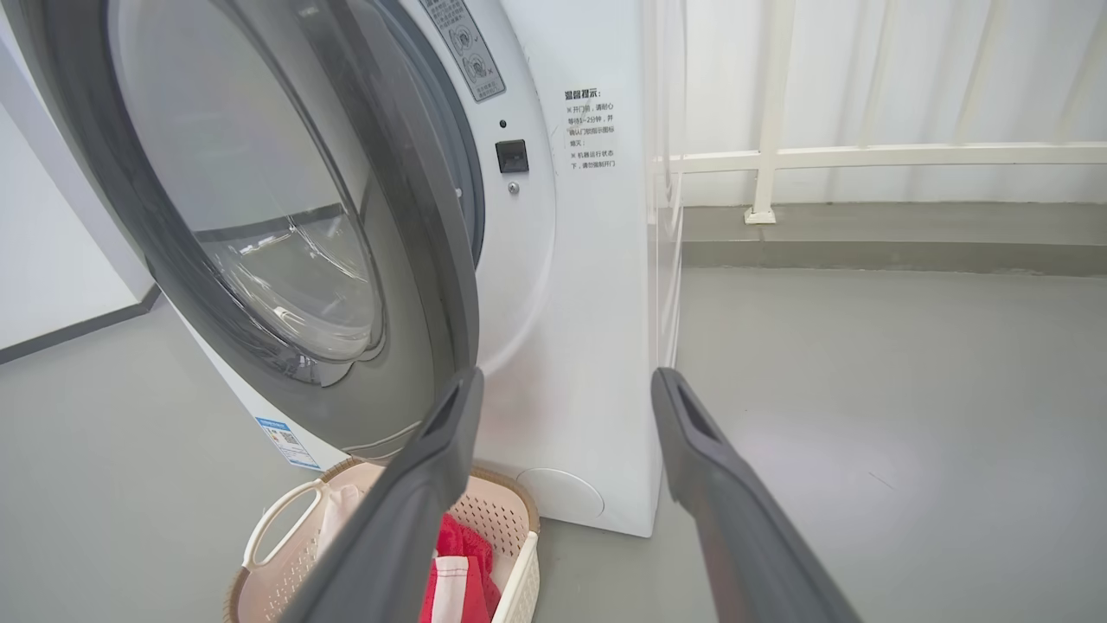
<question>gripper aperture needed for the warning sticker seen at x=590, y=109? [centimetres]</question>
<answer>About 3.2 centimeters.</answer>
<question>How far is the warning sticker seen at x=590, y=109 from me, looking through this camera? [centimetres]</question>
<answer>About 27.1 centimeters.</answer>
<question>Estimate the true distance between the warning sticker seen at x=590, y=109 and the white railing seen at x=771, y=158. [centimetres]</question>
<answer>About 107.1 centimeters.</answer>
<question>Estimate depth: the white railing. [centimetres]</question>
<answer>About 111.6 centimeters.</answer>
